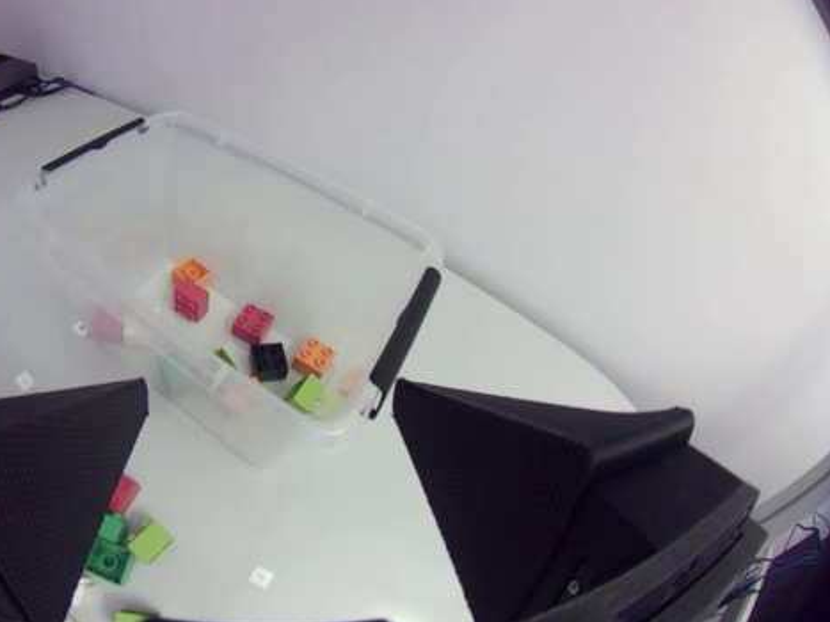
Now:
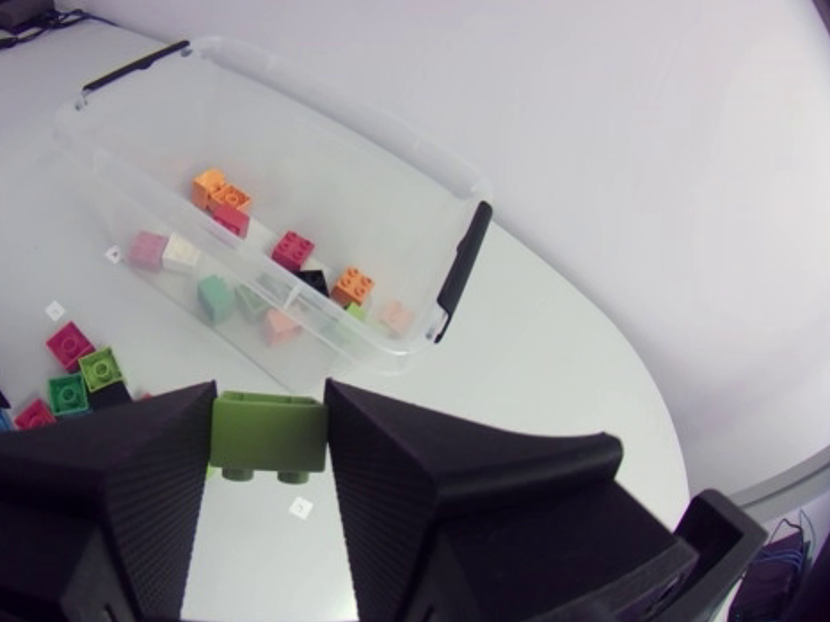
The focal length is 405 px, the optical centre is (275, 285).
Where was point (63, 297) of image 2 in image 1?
[32, 368]
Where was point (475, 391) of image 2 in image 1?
hidden
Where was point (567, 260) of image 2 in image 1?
[545, 310]
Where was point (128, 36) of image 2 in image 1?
[105, 106]
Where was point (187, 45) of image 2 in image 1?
[143, 122]
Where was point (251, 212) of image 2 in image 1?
[211, 285]
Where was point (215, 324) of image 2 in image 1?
[175, 398]
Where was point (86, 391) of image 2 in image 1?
hidden
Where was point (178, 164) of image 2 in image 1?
[139, 240]
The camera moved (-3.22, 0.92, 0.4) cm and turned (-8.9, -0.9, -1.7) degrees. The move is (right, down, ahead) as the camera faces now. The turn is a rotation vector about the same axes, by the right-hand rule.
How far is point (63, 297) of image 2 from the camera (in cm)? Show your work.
Match in image 1: (32, 368)
Lens distortion: too large to triangulate
Estimated depth ≈ 35.1 cm
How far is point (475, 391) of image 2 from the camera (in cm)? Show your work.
Match in image 1: hidden, so can't triangulate
Estimated depth ≈ 37.2 cm
